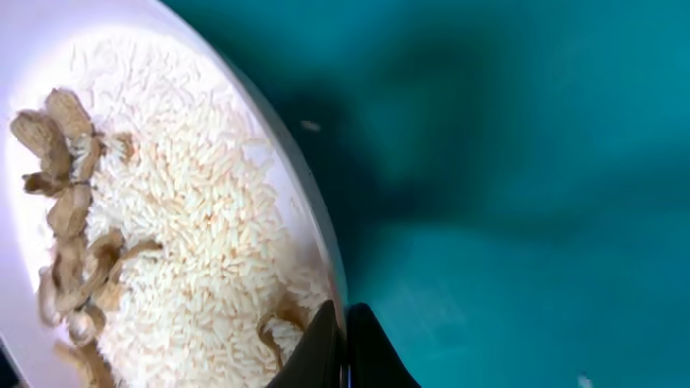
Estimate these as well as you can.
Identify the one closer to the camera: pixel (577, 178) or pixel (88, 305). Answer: pixel (577, 178)
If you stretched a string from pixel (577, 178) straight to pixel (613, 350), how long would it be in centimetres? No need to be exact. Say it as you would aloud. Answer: six centimetres
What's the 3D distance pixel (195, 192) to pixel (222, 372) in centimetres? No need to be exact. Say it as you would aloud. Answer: six centimetres
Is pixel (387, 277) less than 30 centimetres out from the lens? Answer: yes
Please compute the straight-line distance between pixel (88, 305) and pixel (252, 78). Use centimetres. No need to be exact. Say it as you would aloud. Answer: eleven centimetres
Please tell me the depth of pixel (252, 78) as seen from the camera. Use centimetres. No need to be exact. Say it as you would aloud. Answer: twelve centimetres
